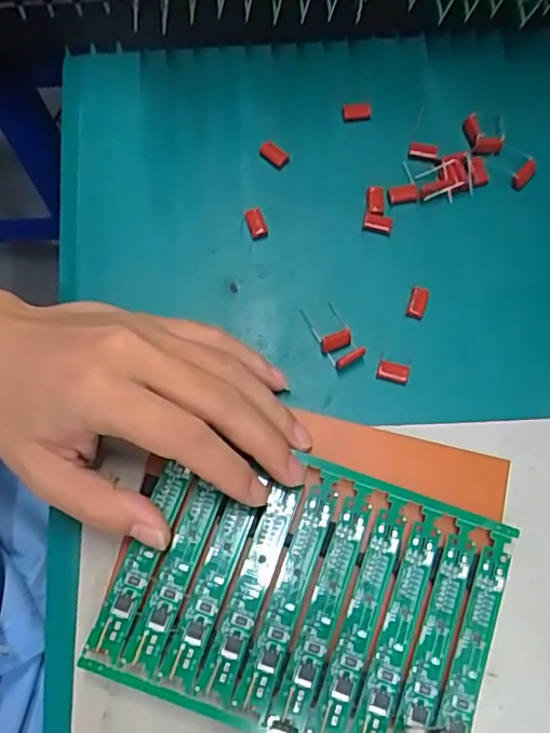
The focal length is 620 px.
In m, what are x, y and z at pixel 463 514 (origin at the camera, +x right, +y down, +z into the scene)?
(0.088, 0.070, 0.281)

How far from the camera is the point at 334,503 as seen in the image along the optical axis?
0.928 feet

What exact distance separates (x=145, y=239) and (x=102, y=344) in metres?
0.107

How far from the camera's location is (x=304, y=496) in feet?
0.929

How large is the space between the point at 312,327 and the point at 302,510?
0.098 meters

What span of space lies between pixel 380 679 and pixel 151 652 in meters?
0.099

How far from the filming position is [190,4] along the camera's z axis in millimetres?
355

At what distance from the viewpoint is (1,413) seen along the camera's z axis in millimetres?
271

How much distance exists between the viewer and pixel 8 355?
280 millimetres

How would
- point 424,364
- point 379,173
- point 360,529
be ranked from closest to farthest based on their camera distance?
1. point 360,529
2. point 424,364
3. point 379,173

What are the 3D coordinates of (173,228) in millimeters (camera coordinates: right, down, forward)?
(-55, -75, 351)

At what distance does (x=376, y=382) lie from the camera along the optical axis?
31.4 centimetres

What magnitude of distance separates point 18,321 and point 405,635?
0.226 m

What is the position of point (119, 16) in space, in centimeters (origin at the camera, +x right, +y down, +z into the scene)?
(-8.5, -19.1, 36.6)

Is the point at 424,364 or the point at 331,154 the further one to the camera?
the point at 331,154

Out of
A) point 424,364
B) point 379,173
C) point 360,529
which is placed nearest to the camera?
point 360,529

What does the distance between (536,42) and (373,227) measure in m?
0.160

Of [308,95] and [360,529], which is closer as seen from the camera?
[360,529]

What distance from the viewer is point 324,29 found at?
15.27 inches

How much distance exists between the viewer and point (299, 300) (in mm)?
331

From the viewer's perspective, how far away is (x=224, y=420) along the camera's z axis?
263mm

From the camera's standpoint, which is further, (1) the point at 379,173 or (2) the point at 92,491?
(1) the point at 379,173

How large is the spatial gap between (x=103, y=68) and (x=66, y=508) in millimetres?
263
